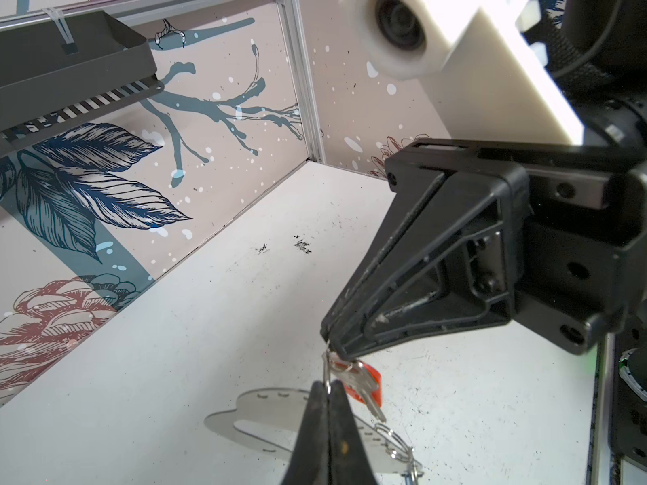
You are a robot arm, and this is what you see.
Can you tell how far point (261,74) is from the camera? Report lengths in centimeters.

I'd say 68.0 centimeters.

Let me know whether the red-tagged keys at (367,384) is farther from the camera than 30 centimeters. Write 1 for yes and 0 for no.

0

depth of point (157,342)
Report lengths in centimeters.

Roughly 49.1 centimeters from the viewpoint.

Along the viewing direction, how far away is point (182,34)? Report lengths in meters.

Maybe 0.526 meters.

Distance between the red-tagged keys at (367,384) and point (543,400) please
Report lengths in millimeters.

Somewhere around 355 millimeters.

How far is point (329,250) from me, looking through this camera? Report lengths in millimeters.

Maybe 573 millimeters.

